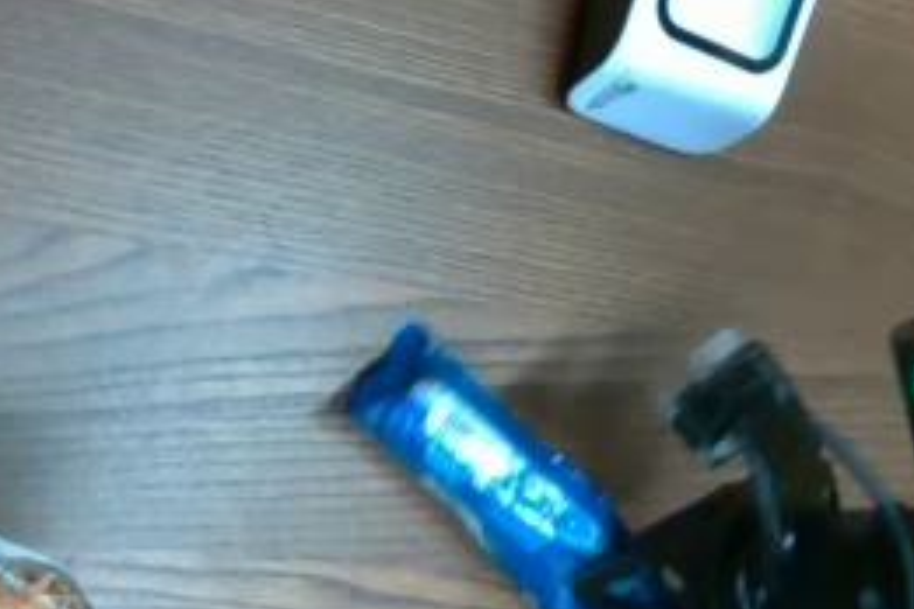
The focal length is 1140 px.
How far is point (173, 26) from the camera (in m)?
0.458
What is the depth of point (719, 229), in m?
0.583
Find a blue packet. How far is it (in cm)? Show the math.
Pixel: (530, 502)
Opposite edges: (492, 552), (578, 470)
Apparent span = √((578 - 492)² + (552 - 470)²) = 119 px
Real span ≈ 5.0 cm
Depth = focal length × real span / apparent span = 1140 × 5.0 / 119 = 47.9 cm
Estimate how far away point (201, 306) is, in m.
0.456
